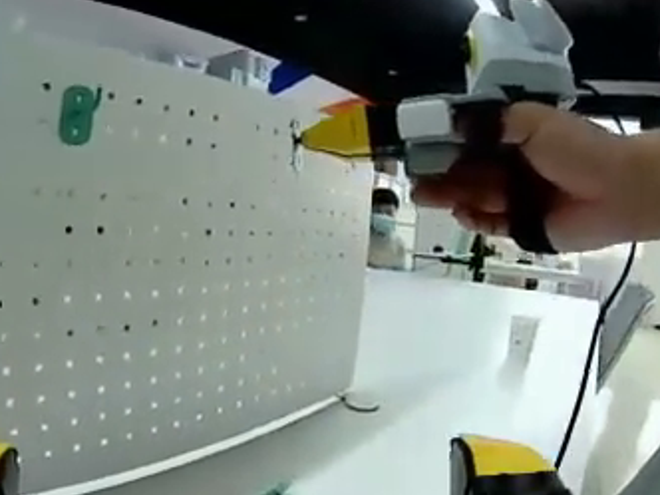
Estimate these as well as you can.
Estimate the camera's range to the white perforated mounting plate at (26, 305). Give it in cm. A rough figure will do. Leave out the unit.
23
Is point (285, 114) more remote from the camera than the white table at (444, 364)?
No.
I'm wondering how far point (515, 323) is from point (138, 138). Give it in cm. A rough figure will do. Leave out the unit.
80
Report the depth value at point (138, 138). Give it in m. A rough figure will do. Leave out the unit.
0.29
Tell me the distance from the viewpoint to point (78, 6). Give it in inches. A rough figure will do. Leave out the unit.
87
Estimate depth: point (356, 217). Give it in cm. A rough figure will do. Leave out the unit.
55
